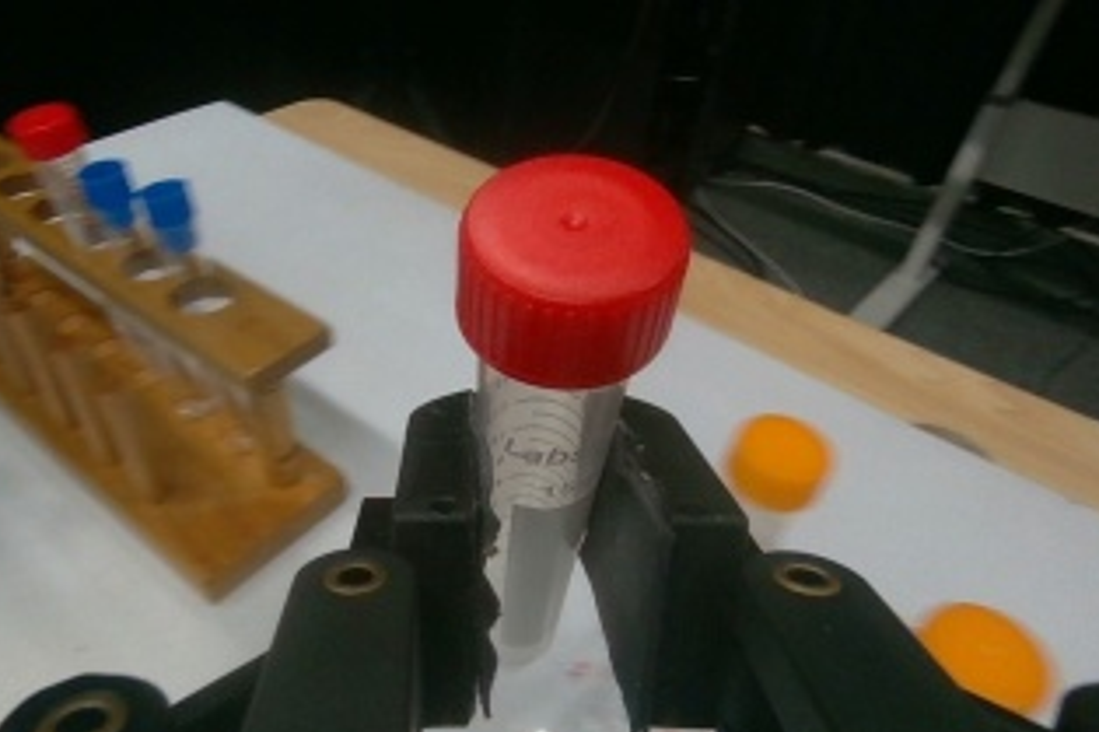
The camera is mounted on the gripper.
If someone denied that the red cap near (572, 253) is farther from the camera than the orange cap near (778, 450), would they be wrong or right?
Answer: Right.
If a robot correctly reported which side of the orange cap near (778, 450) the red cap near (572, 253) is on, what did it report, right or left?
Answer: Left.
If the camera's view of one object were obstructed by the other after lining them up, which would be doing the obstructing, the red cap near (572, 253) or the orange cap near (778, 450)?
Answer: The red cap.
A tray lid slides in from the camera's right side. Which is hidden first: the red cap near (572, 253) or the blue cap near (103, 176)?
Answer: The red cap.
Always grabbing the leftmost remaining item in view, which of the blue cap near (103, 176) or the orange cap near (778, 450) gets picked second?
Answer: The orange cap.
